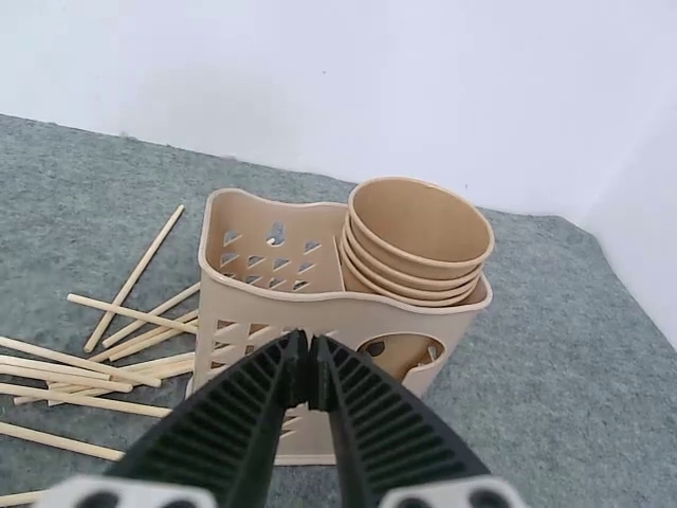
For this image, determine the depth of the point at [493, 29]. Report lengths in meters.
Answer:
0.527 meters
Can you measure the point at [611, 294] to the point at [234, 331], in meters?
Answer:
0.526 meters
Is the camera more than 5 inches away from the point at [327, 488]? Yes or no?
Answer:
yes
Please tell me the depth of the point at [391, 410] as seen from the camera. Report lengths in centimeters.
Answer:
9.8 centimeters
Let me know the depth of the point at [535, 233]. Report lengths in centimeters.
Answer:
65.7 centimeters
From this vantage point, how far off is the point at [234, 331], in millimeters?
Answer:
219 millimeters
